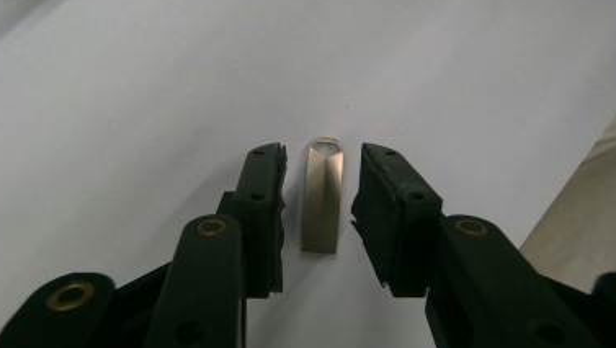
how far the point at (321, 82) from the small silver metal USB stick seen at (322, 195)
[cm]
Somewhere around 4.2 cm.
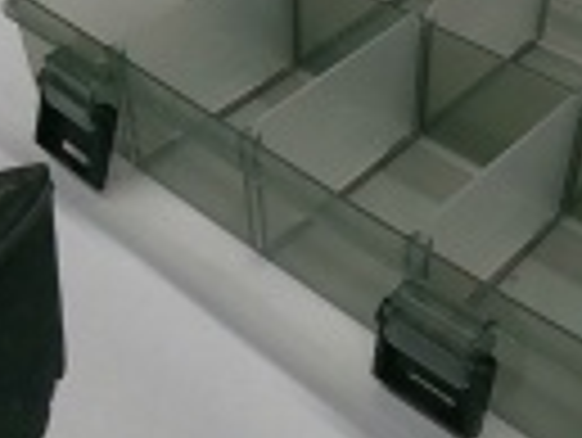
how far the box seen at (457, 92) from the point at (146, 164)
[cm]
Somewhere around 8.6 cm.
